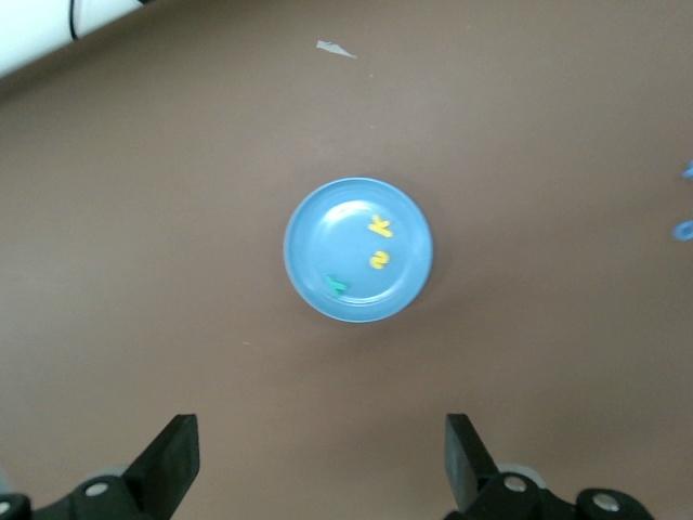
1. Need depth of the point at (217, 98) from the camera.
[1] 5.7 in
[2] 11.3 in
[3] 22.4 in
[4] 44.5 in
[3]
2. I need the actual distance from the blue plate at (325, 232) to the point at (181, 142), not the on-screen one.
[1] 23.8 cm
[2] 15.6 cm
[1]
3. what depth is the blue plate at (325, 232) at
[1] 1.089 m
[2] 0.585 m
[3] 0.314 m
[2]
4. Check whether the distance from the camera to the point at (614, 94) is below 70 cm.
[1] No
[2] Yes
[2]
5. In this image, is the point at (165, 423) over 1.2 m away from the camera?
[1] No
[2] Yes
[1]
